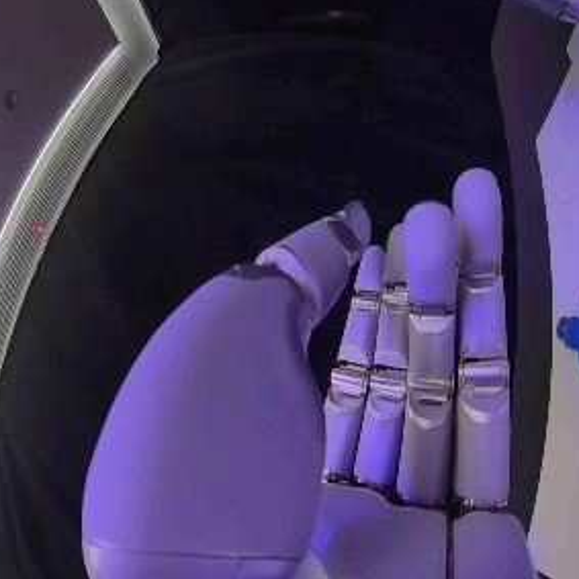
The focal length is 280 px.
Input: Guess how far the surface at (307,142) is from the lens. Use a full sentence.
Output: The camera is separated from the surface at (307,142) by 0.735 m.
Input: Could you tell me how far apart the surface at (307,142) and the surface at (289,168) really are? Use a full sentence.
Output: As the crow flies, the surface at (307,142) to the surface at (289,168) is 0.085 m.
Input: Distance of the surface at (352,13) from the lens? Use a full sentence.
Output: The photo places the surface at (352,13) at a depth of 0.825 m.
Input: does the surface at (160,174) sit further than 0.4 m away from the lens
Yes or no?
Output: yes
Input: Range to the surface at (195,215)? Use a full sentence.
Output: The distance from the camera to the surface at (195,215) is 0.773 m.
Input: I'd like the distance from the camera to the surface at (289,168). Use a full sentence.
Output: Seen from the camera, the surface at (289,168) lies at a depth of 0.724 m.
